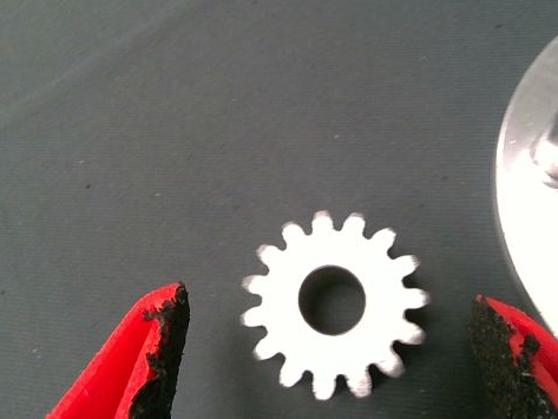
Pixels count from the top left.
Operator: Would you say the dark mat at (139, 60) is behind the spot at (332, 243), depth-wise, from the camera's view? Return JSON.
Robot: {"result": true}
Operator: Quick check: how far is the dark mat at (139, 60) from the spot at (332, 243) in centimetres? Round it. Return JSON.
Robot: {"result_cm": 10}
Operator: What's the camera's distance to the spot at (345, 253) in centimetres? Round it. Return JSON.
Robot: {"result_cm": 10}
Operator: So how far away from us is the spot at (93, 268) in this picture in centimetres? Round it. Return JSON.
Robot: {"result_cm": 14}
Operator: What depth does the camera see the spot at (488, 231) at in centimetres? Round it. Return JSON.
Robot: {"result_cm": 12}
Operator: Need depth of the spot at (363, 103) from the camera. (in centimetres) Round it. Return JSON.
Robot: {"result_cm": 14}
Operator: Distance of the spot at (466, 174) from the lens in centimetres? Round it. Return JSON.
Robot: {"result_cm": 13}
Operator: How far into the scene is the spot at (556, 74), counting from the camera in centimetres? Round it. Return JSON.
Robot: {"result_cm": 12}
